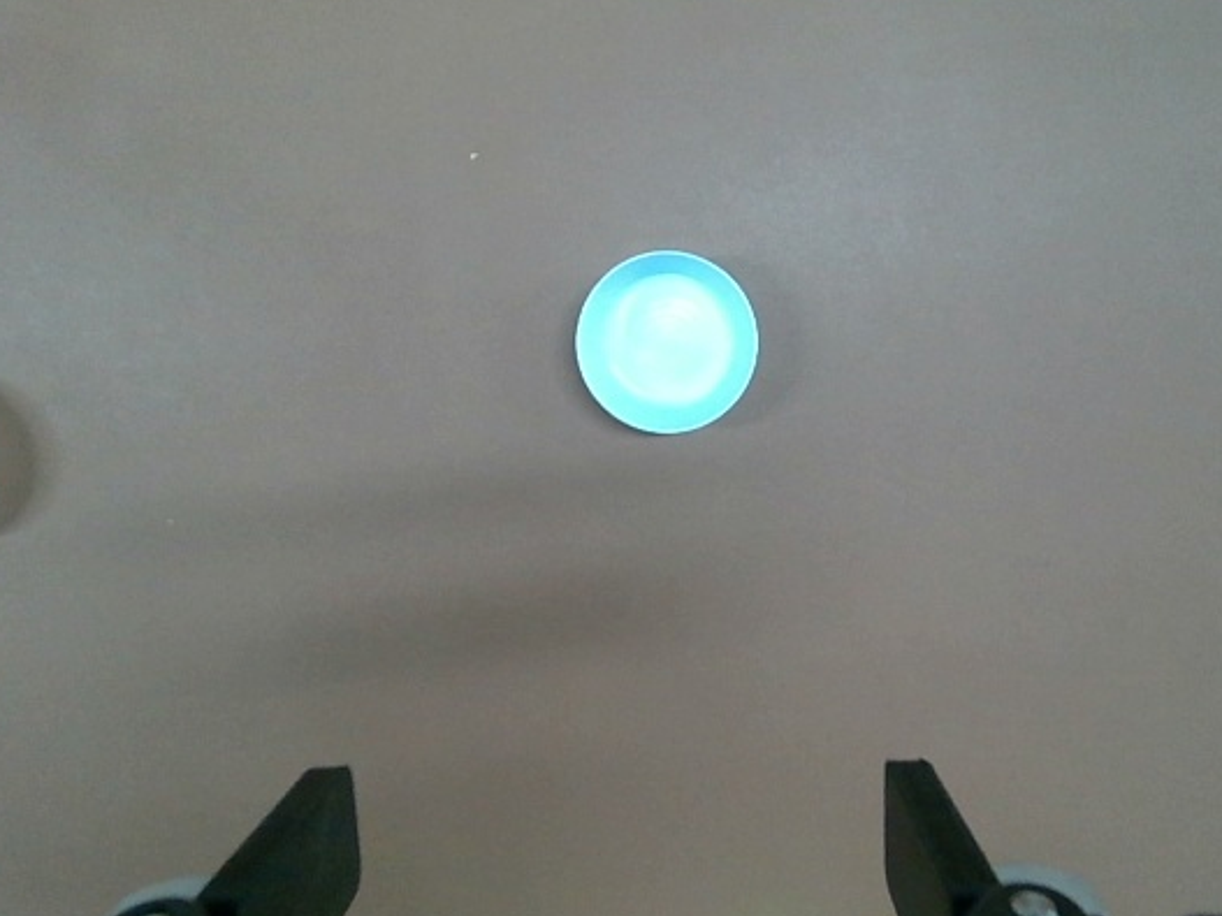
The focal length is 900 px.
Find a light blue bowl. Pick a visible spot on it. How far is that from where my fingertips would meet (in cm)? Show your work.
Where the fingertips would meet: pixel (621, 778), depth ≈ 16.4 cm
Light blue bowl: pixel (666, 325), depth ≈ 62.0 cm
Ahead = object depth − fingertip depth = 62.0 − 16.4 = 45.6 cm
Right of the fingertips ≈ 0.1 cm
Down from the fingertips ≈ -14.6 cm
Total distance = √(ahead² + right² + down²) = √(45.6² + 0.1² + (-14.6)²) = 47.9 cm
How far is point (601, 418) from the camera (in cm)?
64.6
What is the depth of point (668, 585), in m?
0.662
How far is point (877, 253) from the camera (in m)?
0.627
